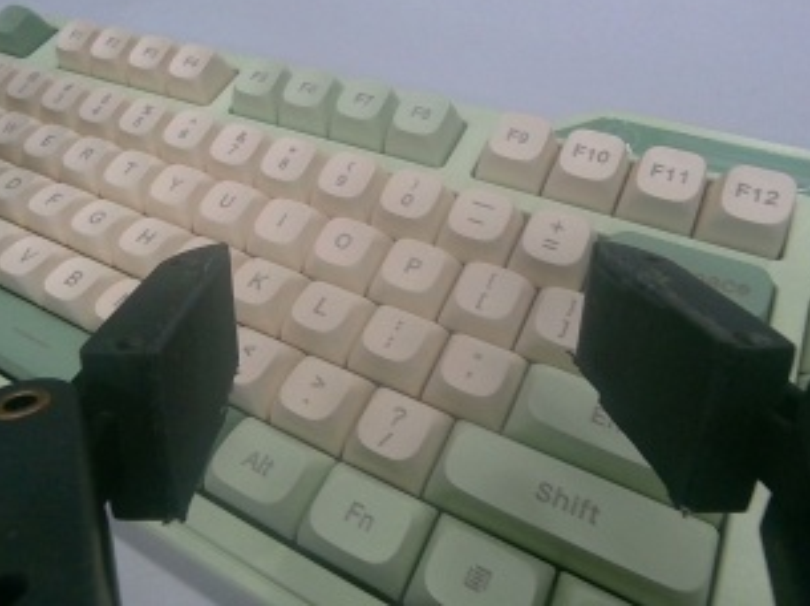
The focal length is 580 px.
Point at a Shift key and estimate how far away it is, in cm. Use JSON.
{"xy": [574, 519], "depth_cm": 10.2}
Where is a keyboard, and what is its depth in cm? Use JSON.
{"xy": [428, 477], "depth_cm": 11.3}
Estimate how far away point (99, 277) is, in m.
0.15
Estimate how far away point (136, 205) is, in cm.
17.0
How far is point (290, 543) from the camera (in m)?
0.12
